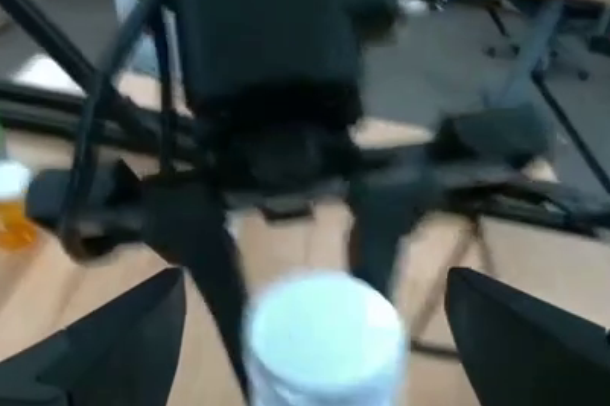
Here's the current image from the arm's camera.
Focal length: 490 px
> The smaller bottle at (2, 177): left or right of the hand?
left
> How deep is the smaller bottle at (2, 177) relative to the fingertips, in the gripper's pointing direction? Report lengths in metres.
0.292
